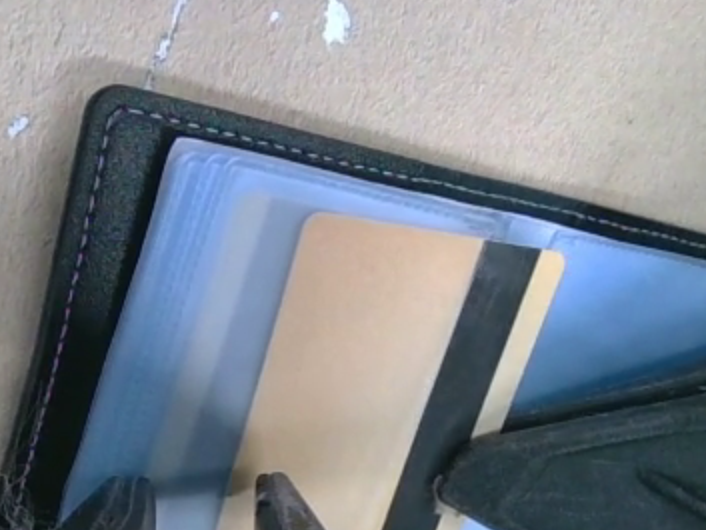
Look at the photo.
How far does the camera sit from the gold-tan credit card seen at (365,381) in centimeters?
approximately 15.9 cm
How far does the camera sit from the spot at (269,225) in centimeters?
approximately 13.9 cm
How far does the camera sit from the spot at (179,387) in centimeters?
approximately 14.1 cm
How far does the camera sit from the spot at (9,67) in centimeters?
approximately 11.9 cm
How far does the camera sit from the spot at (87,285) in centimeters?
approximately 12.9 cm
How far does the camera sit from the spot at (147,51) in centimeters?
approximately 12.9 cm
